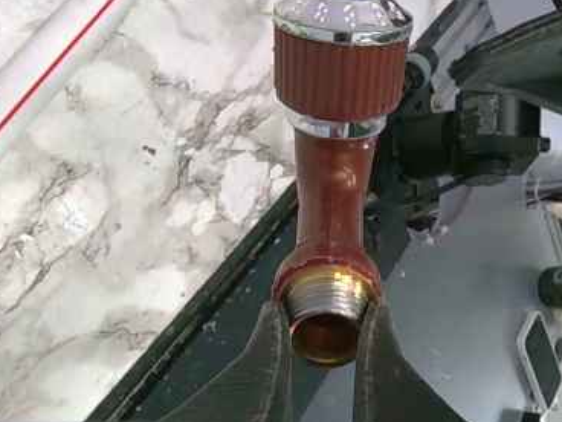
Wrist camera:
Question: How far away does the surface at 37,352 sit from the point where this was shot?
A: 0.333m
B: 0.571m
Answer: A: 0.333m

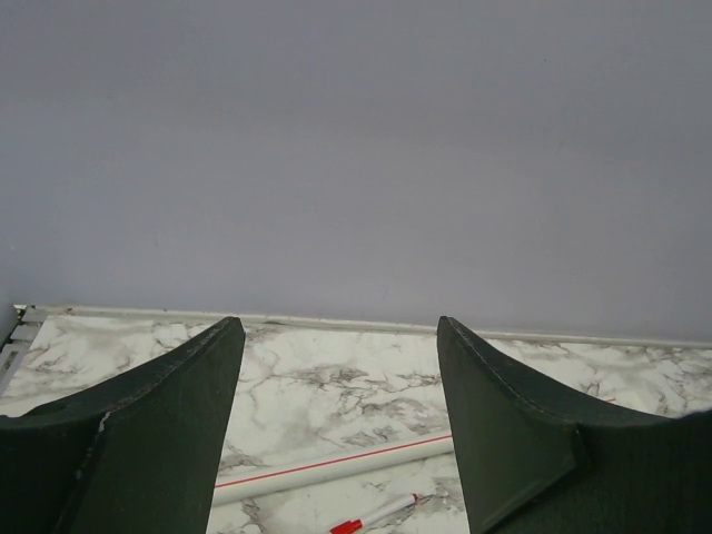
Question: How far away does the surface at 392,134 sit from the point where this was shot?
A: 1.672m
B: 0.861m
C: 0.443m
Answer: C: 0.443m

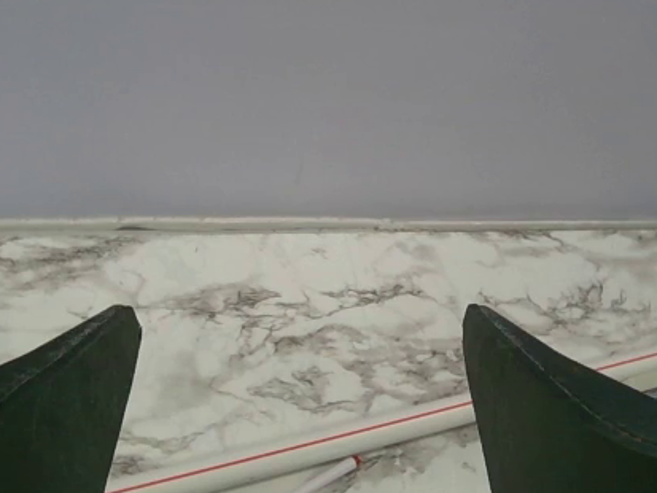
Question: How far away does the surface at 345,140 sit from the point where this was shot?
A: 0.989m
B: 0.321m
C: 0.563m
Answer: C: 0.563m

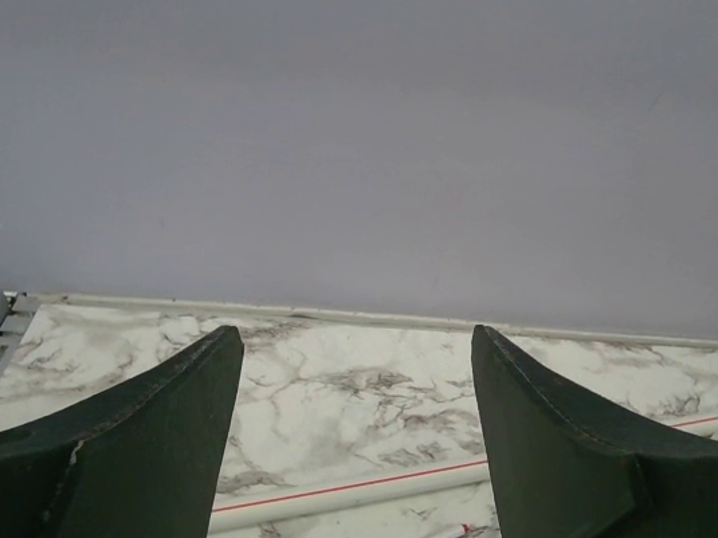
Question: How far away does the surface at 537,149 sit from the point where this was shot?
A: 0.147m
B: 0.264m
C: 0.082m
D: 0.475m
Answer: D: 0.475m

